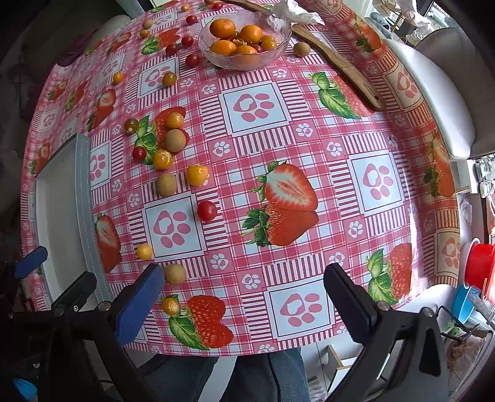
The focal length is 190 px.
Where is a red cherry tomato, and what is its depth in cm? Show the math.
Position in the image: (207, 210)
Opposite edges: (207, 200), (207, 221)
Size in pixels = 221 - 200 = 21 px
Actual size ≈ 2.1 cm
Depth = focal length × actual size / size in pixels = 190 × 2.1 / 21 = 19.0 cm
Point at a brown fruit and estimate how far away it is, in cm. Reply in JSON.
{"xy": [174, 272], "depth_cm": 18.7}
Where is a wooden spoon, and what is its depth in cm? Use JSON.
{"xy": [344, 67], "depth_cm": 18.6}
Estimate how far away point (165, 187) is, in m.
0.192
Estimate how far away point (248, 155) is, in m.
0.205
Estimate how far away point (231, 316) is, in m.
0.199
